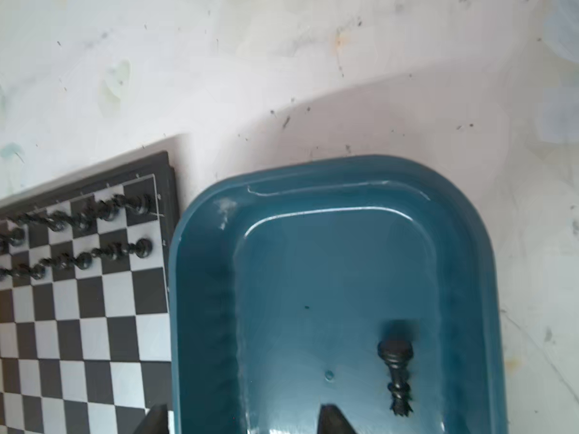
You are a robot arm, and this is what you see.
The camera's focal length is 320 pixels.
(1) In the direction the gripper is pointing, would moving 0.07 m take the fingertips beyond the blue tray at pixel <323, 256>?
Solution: no
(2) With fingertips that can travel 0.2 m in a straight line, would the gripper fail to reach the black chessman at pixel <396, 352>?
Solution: no
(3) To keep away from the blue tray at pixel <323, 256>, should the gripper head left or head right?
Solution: left
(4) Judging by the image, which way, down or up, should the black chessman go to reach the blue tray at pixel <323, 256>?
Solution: up
